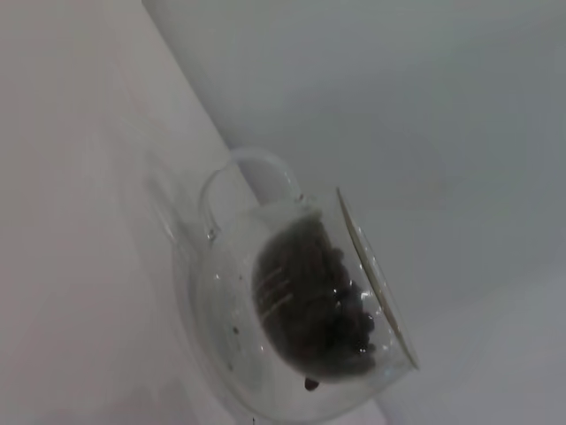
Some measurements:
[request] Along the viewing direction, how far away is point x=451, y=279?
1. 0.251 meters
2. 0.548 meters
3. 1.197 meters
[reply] 2.
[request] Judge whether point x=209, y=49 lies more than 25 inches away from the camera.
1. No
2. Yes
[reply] 1.
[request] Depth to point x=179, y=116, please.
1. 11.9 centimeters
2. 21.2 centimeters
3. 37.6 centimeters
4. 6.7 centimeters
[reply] 3.
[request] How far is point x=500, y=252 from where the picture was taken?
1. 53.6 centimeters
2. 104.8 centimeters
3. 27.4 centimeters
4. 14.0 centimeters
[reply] 1.
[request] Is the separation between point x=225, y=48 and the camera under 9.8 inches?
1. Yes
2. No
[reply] 2.
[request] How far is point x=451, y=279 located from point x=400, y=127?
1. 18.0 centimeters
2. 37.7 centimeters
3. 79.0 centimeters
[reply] 1.
